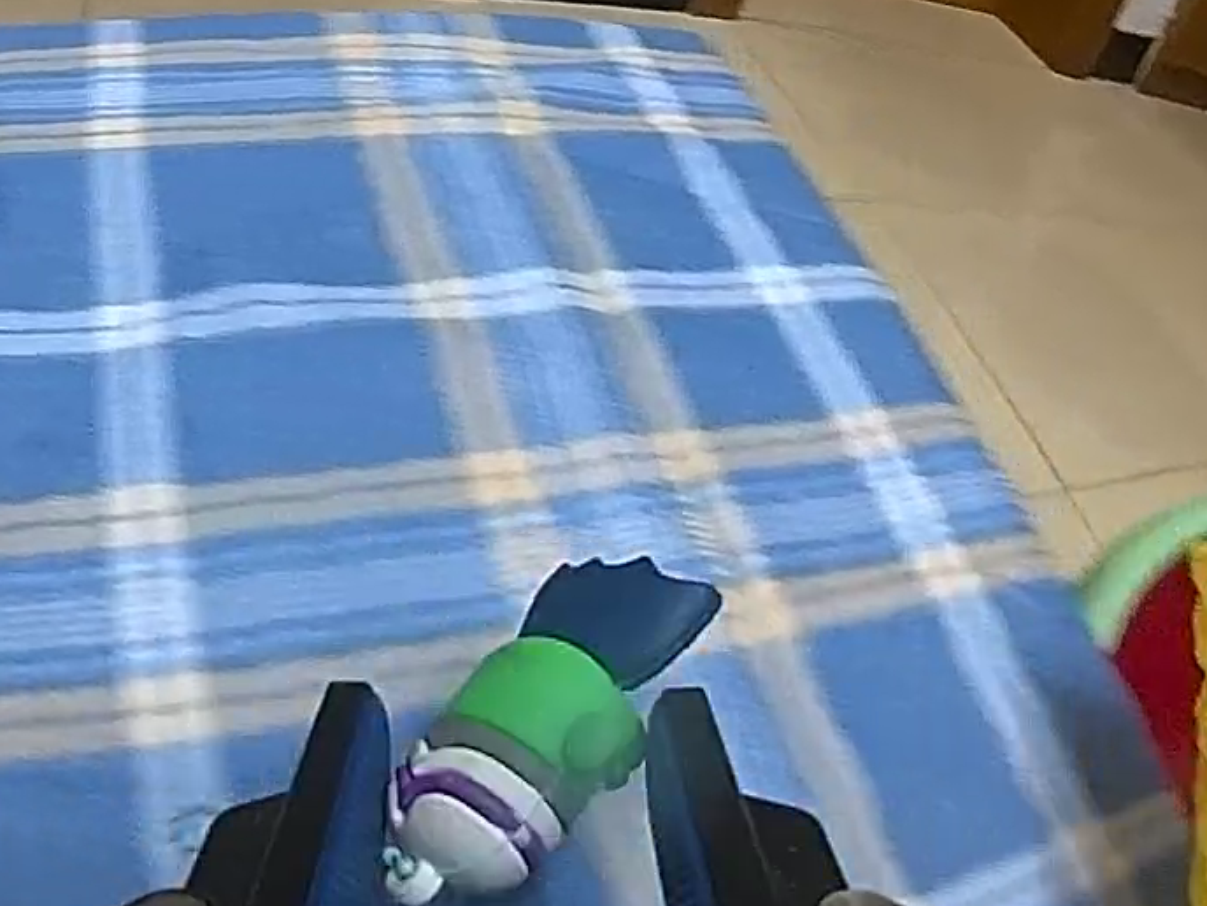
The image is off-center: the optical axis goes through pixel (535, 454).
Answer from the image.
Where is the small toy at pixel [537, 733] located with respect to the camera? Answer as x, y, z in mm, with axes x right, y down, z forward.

(1, 31, 110)

